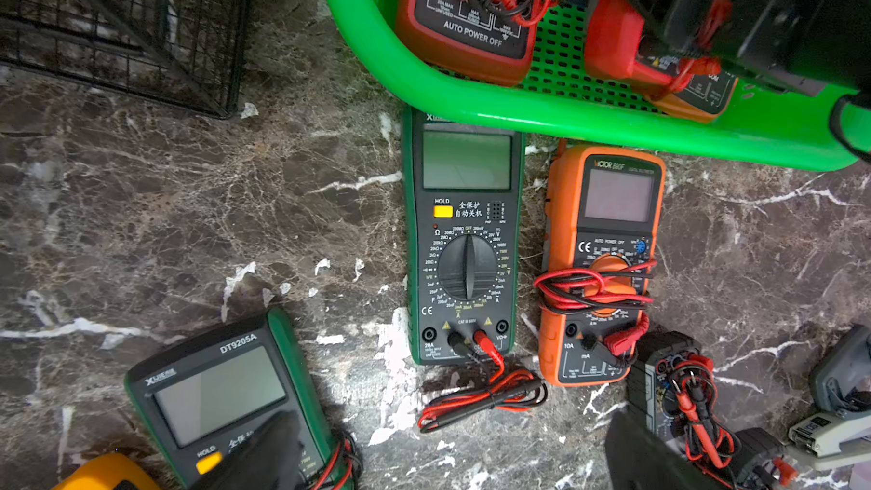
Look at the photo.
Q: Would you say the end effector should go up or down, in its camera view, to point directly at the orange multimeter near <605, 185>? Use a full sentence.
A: As shown by the wrist cam, the gripper reaches the orange multimeter near <605, 185> in aim by moving up.
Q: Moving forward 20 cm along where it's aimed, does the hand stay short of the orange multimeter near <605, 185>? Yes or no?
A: no
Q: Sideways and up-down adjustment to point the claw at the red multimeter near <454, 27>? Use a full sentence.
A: For a straight-on approach to the red multimeter near <454, 27>, shift the end effector 0.2 cm right and 10.9 cm up.
